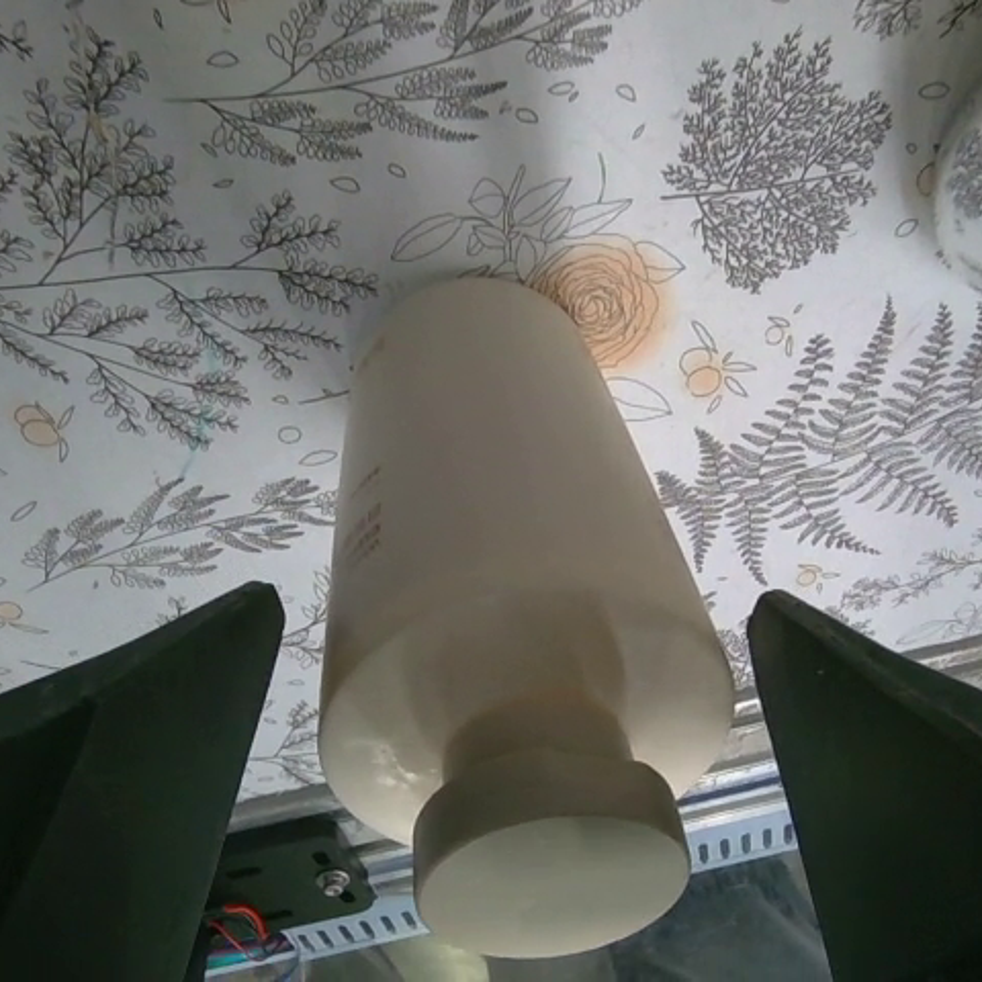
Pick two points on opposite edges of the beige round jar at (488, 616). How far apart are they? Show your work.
Real size ≈ 6.3 cm
Edge pixels: (330, 603), (717, 637)
Apparent size = √((717 − 330)² + (637 − 603)²) = 388 px
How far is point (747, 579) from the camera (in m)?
0.295
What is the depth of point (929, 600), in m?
0.315
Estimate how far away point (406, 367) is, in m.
0.181
